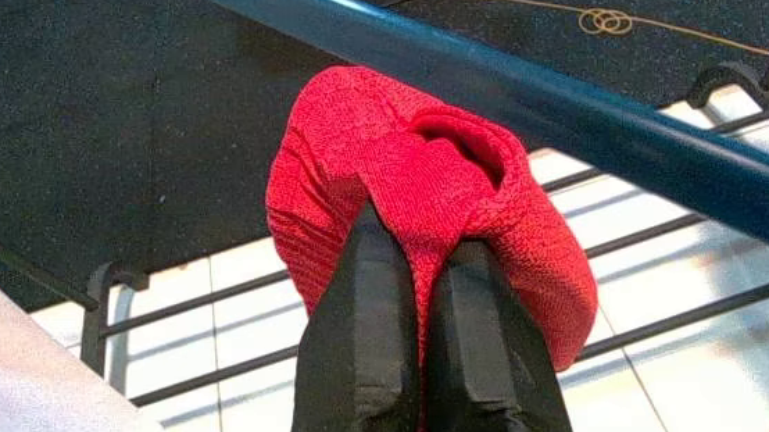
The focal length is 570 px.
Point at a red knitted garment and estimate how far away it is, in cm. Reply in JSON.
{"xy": [443, 172], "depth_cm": 8.2}
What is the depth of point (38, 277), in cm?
68.2
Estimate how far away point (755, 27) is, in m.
0.955
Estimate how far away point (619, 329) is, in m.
0.716
